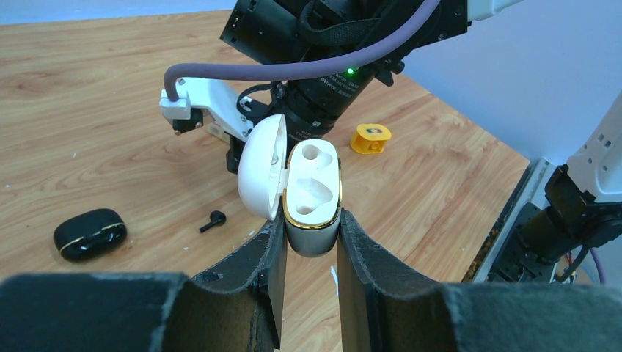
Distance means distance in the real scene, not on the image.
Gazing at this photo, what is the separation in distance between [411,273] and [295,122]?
208 millimetres

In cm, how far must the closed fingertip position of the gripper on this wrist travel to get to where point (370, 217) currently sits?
28.7

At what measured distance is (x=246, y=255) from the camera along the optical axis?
9.1cm

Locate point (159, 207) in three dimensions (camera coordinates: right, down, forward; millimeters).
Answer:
(-171, 31, 343)

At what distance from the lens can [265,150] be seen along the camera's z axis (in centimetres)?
11.4

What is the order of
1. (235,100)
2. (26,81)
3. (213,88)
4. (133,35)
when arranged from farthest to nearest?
(133,35) → (26,81) → (235,100) → (213,88)

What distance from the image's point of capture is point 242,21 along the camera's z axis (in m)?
0.215

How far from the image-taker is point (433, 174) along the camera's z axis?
0.532 meters

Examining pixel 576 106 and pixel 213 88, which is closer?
pixel 213 88

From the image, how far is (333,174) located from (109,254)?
27.0 cm

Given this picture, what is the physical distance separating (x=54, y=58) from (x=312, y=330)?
1.670ft

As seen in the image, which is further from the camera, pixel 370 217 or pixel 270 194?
pixel 370 217

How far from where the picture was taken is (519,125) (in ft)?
2.258

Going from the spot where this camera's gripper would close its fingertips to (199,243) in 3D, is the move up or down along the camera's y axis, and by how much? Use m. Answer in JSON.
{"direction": "down", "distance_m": 0.050}

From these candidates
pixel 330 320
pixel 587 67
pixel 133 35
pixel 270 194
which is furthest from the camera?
pixel 587 67

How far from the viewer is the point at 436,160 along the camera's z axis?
1.848ft

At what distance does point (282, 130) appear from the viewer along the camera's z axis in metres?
0.132

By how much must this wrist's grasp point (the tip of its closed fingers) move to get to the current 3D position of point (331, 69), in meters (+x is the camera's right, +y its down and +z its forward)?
(0.010, -0.081, 0.034)

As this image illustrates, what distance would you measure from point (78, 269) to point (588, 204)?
54.2 cm

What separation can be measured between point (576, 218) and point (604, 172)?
7.1 centimetres

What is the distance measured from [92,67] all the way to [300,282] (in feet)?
1.424

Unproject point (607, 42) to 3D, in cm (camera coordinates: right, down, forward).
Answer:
(50.9, -23.9, 55.0)

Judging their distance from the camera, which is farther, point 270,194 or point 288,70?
point 288,70

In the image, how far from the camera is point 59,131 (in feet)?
1.211

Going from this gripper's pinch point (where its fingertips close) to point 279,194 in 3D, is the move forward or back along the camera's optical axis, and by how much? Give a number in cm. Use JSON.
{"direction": "back", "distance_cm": 2.4}

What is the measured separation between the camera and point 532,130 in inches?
26.69

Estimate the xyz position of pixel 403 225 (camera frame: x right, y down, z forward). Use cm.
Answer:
(11.9, 6.4, 43.4)
